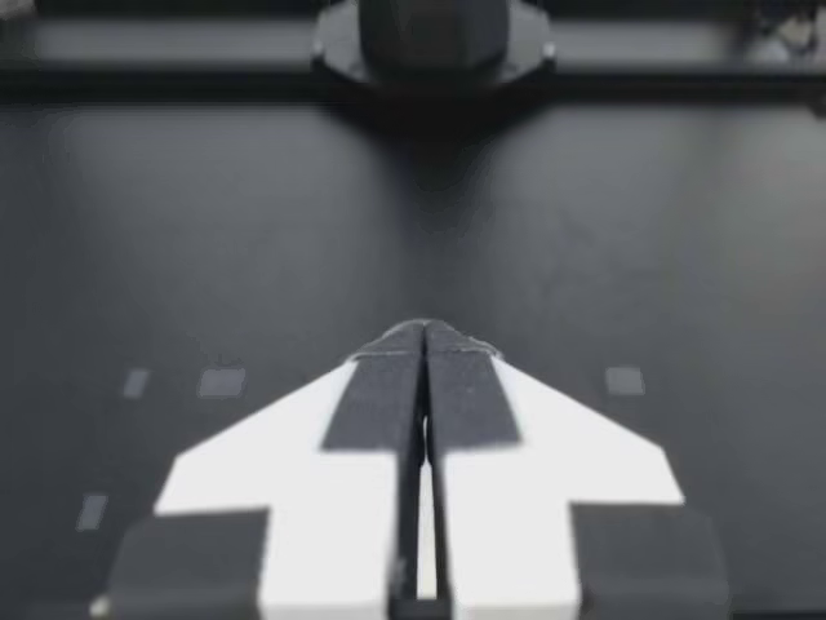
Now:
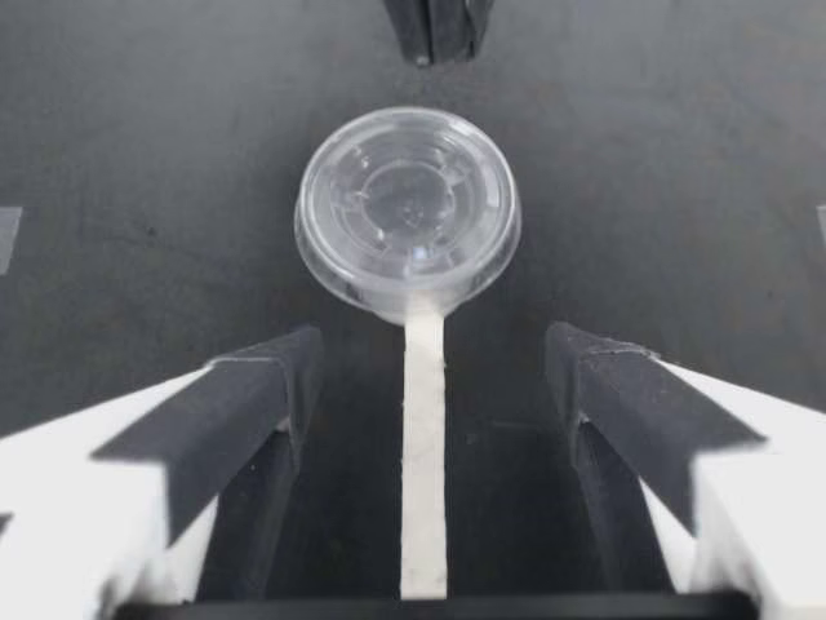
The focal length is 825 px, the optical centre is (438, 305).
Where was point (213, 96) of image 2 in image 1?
[332, 328]
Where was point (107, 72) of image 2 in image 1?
[284, 318]
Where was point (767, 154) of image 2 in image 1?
[581, 351]
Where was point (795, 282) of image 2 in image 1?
[591, 400]
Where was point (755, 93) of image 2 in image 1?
[577, 327]
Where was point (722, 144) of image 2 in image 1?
[561, 347]
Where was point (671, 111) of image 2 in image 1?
[539, 334]
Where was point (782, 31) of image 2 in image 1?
[591, 302]
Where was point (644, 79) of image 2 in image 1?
[527, 321]
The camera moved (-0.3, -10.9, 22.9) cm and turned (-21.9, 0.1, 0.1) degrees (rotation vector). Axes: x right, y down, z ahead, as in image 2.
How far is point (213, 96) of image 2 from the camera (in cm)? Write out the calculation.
In image 1: (332, 328)
Lens distortion: small
With the camera's turn undone = (332, 328) rotated by (21.9, -0.1, -0.1) degrees = (323, 0)
Parallax in x = 323 - 213 = 110 px
Pixels from centre = 323 - 438 = -115 px
Depth = (focal length · move right - pixels from centre · move ahead) / parallax = (825 · (-0.3) - (-115) · 22.9) / 110 = (-247.5 - (-2633.5)) / 110 = 2386 / 110 = 21.7 cm
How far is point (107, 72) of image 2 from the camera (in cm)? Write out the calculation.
In image 1: (284, 318)
Lens distortion: small
With the camera's turn undone = (284, 318) rotated by (21.9, -0.1, -0.1) degrees = (271, -11)
Parallax in x = 271 - 107 = 164 px
Pixels from centre = 271 - 438 = -167 px
Depth = (focal length · move right - pixels from centre · move ahead) / parallax = (825 · (-0.3) - (-167) · 22.9) / 164 = (-247.5 - (-3824.3)) / 164 = 3576.8 / 164 = 21.8 cm
